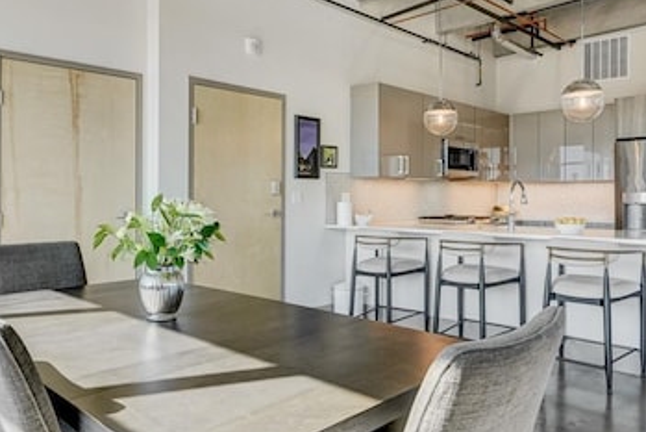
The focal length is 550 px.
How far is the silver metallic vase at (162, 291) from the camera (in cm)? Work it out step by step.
Opposite edges: (162, 267), (162, 322)
Actual size: about 19.0 cm
Size in pixels = 322 - 267 = 55 px
Depth = focal length * actual size / size in pixels = 550 * 19.0 / 55 = 190.0 cm
